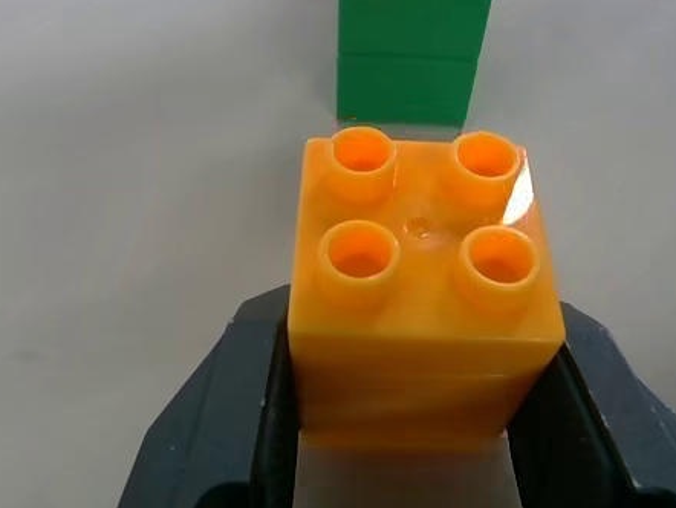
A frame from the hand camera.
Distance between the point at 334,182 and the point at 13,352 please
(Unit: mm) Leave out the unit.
71
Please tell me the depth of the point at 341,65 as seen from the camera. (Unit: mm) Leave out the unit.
136
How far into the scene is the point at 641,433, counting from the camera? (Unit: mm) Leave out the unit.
61
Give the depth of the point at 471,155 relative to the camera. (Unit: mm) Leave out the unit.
83
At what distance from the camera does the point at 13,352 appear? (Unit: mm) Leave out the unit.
109
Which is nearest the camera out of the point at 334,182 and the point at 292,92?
point at 334,182
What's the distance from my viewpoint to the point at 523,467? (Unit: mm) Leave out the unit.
81
